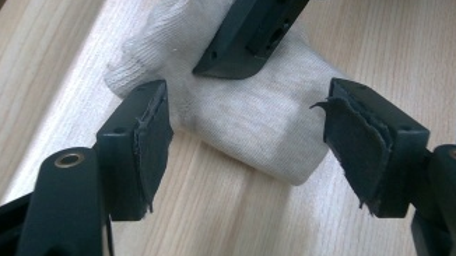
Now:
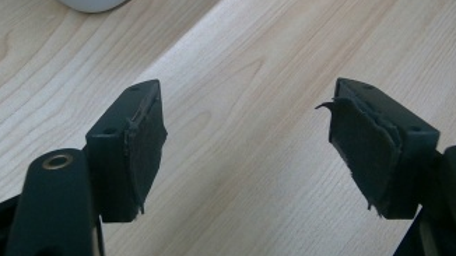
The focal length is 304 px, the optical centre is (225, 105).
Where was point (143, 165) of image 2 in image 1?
on the gripper
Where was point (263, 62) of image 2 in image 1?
out of view
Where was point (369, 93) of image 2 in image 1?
on the gripper
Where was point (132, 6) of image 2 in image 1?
out of view
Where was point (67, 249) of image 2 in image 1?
on the gripper
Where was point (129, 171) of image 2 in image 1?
on the gripper
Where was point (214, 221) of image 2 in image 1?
out of view
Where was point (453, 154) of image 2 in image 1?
on the gripper
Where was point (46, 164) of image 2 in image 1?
on the gripper
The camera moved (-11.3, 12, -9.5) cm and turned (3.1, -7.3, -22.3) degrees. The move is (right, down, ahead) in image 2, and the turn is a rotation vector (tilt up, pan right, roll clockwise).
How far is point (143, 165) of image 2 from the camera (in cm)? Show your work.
In image 1: it moves with the camera, so can't triangulate
Estimated depth ≈ 8.0 cm
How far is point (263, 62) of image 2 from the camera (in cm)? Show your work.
In image 1: out of view, so can't triangulate
Estimated depth ≈ 19.3 cm
